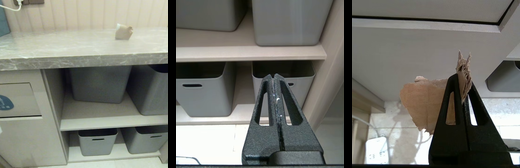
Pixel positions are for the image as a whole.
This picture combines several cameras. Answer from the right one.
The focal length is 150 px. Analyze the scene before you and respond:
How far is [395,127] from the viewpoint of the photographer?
0.789 metres

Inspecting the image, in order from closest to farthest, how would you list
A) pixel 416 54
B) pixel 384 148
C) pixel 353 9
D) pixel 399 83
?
1. pixel 353 9
2. pixel 416 54
3. pixel 399 83
4. pixel 384 148

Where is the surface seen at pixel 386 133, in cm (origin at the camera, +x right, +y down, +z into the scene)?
(-24.9, 25.1, 78.0)

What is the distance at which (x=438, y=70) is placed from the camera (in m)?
0.421

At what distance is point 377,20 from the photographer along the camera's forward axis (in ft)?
0.850

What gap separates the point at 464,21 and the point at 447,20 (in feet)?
0.095

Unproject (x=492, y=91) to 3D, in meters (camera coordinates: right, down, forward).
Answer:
(0.293, 0.039, 0.765)

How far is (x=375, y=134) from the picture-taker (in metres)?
0.776

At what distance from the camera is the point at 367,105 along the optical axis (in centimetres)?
63.4

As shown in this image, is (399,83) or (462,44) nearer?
(462,44)

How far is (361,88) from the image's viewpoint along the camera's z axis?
1.822 ft

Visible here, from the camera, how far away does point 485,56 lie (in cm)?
34.8

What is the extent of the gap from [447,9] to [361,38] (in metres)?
0.165

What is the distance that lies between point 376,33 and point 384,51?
0.060 meters

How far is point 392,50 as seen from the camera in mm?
323

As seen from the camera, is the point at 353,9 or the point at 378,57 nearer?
the point at 353,9

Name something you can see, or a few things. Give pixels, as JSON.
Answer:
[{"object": "torn tan paper scrap", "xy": [427, 103]}]

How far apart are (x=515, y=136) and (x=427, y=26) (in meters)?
0.735
